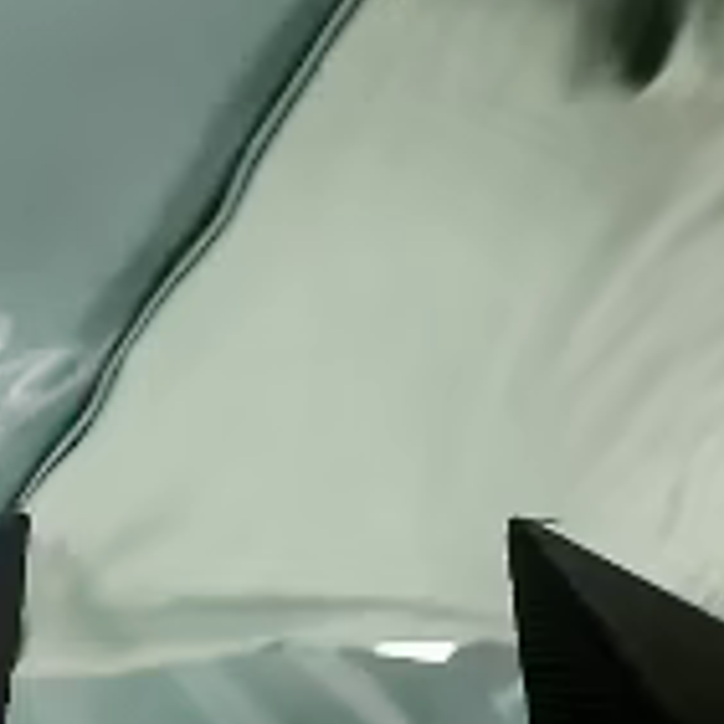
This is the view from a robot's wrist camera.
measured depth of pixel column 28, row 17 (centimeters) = 18.2
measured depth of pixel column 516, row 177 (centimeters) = 29.2
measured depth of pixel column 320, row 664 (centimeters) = 36.2
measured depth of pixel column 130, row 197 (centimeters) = 21.3
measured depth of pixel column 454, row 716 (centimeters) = 46.0
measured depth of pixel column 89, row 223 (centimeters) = 21.0
